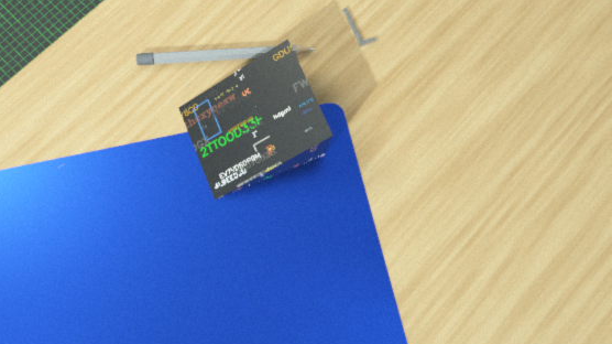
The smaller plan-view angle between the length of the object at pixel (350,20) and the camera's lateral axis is 67 degrees.
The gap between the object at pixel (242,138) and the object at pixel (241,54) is 0.7 cm.
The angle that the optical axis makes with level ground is 76 degrees.
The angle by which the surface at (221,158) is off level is 31 degrees.
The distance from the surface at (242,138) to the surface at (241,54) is 6.7 cm.
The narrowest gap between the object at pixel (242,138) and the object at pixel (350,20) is 5.8 cm.
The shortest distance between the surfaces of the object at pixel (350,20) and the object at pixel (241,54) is 3.3 cm.
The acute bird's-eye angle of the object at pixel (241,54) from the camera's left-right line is 5 degrees.
